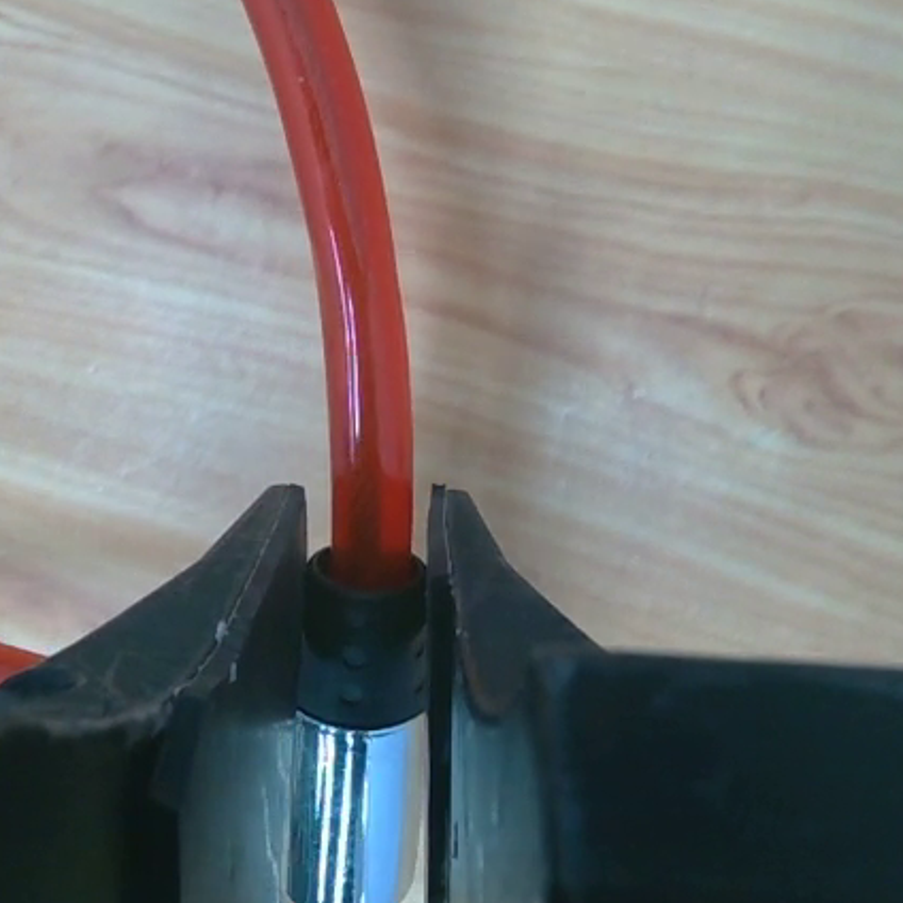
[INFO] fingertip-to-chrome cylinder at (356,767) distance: 3.9 cm.
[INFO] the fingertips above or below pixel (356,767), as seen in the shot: Above.
